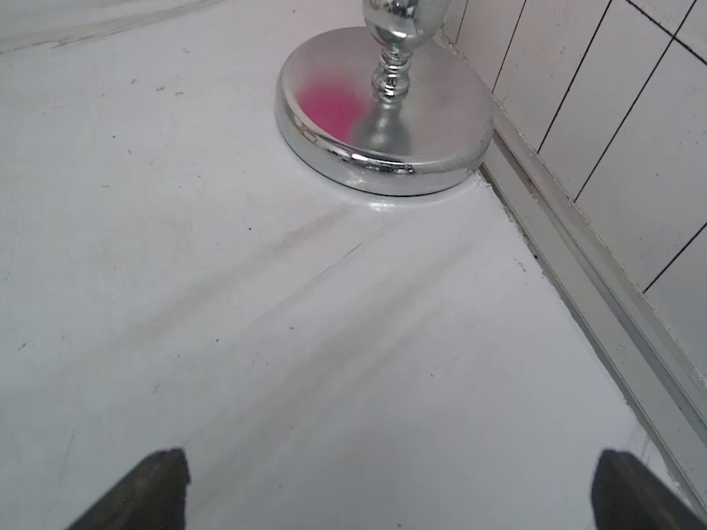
[request] Hey, is the chrome stand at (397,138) within 10 cm of your fingertips right now? Yes or no?
[reply] no
